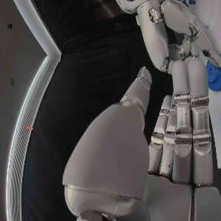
Question: How far would I have to move to get from the spot at x=52, y=75 to the spot at x=220, y=147 in a straight line in cm?
Answer: 164.7 cm

Question: Find the real distance, not the image one, between the gear at x=217, y=74 and the spot at x=132, y=38. Give it in cm.
Answer: 115.8 cm

Question: Compare the depth of the spot at x=113, y=62 and the gear at x=217, y=74; which is closer to the camera?
Answer: the gear at x=217, y=74

Question: Tell which is farther away: the spot at x=52, y=79 or the spot at x=132, y=38.
Answer: the spot at x=52, y=79

Question: Report the depth value at the spot at x=216, y=67. Give it in cm.
Answer: 10.8 cm

